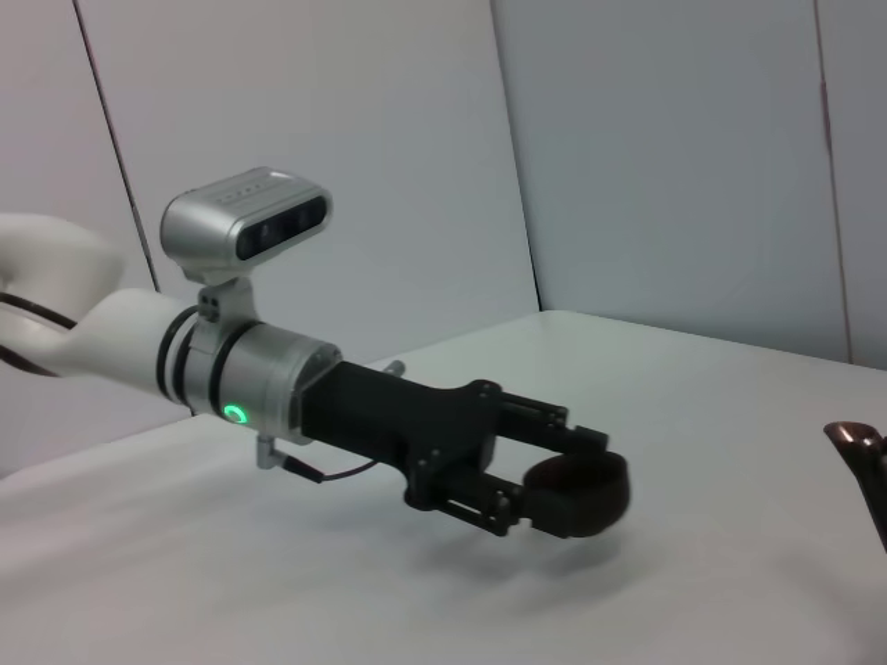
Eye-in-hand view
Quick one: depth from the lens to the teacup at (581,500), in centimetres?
38.0
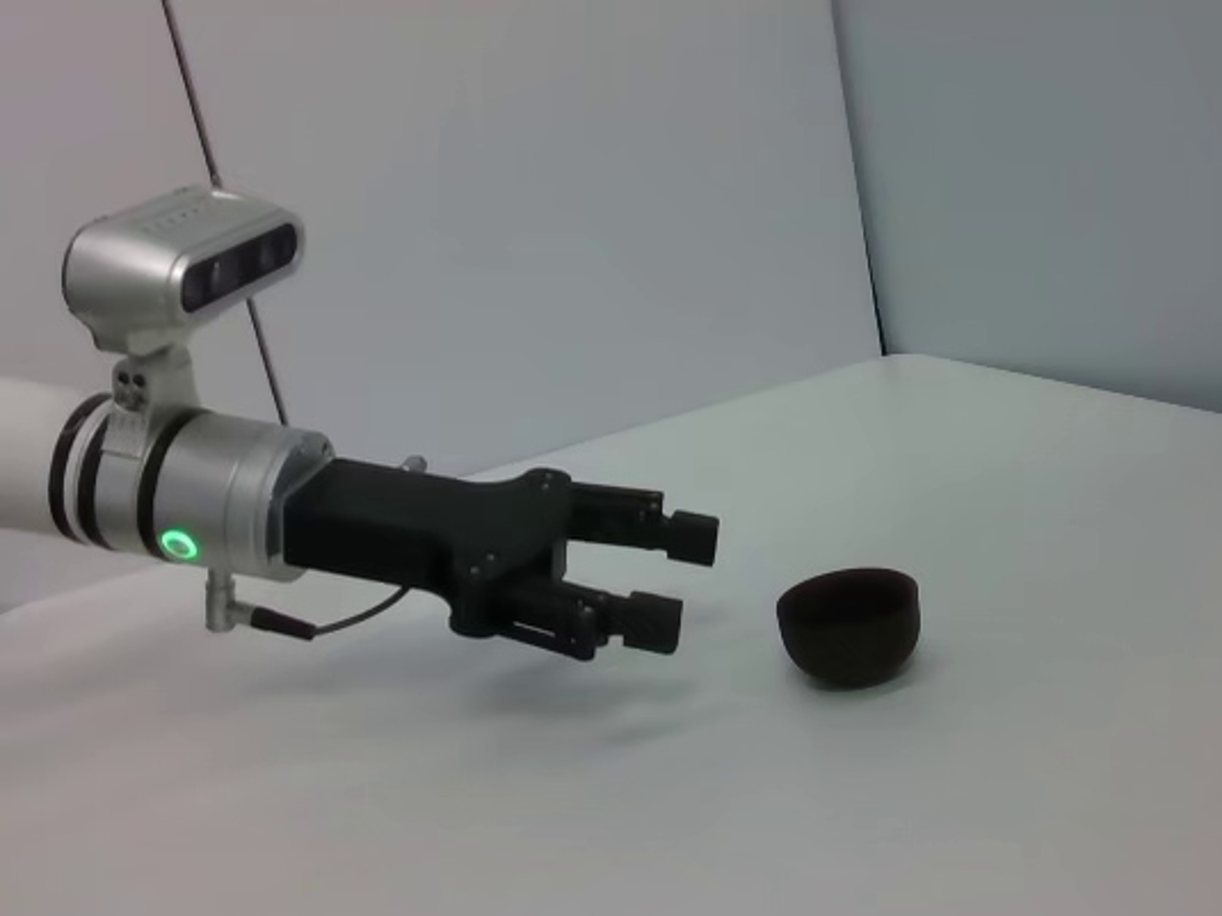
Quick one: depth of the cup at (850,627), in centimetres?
46.7
